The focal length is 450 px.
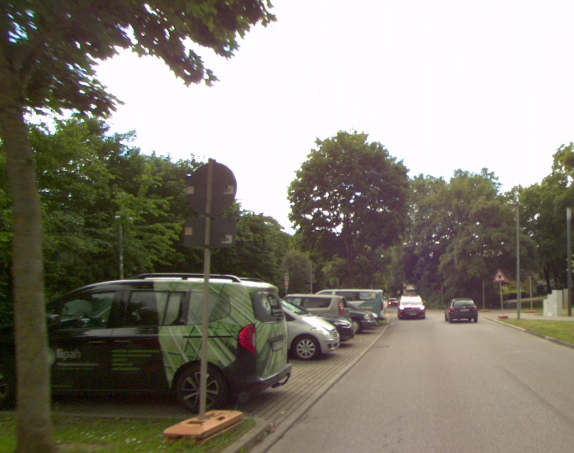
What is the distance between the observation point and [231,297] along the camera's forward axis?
249 inches

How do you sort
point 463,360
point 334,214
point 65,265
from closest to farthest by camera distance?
1. point 463,360
2. point 65,265
3. point 334,214

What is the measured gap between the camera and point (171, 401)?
6067 mm

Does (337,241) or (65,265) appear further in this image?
(337,241)

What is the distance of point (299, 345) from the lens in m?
10.7

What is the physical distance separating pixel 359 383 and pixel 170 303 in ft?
13.0

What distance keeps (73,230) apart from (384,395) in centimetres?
1191

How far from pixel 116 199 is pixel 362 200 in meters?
13.0

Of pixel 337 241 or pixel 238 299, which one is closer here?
pixel 238 299

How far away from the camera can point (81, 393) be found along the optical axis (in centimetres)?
638

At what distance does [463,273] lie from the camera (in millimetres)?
47753

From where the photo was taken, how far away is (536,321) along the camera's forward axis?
16800 mm

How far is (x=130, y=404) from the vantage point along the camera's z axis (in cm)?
623

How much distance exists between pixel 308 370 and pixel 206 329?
4416 mm

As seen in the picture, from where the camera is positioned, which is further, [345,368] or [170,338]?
[345,368]

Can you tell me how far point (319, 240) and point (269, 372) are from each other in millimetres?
23714

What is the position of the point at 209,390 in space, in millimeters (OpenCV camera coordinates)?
(-935, 2092, 5939)

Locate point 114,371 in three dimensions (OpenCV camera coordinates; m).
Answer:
(-2.09, 1.88, 6.36)

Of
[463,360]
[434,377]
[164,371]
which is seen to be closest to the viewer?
[164,371]

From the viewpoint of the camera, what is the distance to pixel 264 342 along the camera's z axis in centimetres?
633

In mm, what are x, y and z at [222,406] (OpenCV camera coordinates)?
(-784, 2315, 5951)

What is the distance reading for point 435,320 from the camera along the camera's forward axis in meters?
24.3

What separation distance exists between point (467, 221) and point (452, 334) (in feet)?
120
